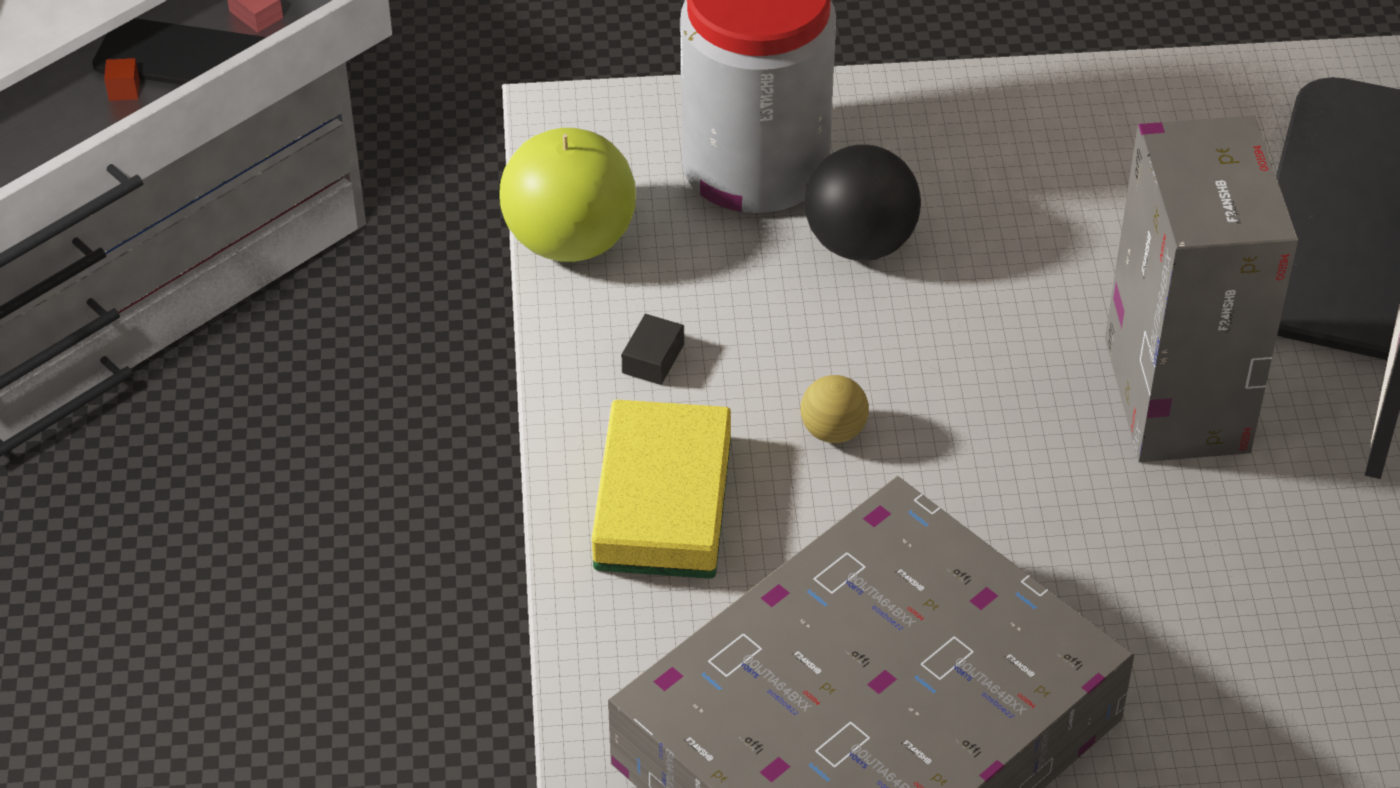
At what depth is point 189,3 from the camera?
8.757ft

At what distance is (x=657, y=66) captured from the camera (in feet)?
10.24

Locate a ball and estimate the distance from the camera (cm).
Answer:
(862, 202), 159.2 cm

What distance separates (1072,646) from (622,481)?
0.26 metres

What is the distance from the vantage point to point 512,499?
2711 millimetres

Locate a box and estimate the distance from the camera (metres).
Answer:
[877, 670], 1.377 metres

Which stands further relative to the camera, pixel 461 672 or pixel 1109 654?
pixel 461 672

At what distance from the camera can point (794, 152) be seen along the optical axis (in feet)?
5.35

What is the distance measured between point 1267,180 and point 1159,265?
69 millimetres

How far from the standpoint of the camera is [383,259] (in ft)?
9.60

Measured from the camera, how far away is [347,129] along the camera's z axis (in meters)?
2.85

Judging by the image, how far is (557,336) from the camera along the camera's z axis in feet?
5.25

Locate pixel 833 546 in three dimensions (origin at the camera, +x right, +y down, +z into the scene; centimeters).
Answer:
(6.7, 7.7, 142.8)

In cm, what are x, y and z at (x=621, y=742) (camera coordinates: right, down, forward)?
(-3.8, 17.0, 138.3)

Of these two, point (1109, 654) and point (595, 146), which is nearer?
point (1109, 654)

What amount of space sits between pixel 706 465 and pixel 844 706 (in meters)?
0.19

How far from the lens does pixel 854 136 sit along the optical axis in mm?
1711

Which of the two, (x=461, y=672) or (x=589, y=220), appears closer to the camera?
(x=589, y=220)

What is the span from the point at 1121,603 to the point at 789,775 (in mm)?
236
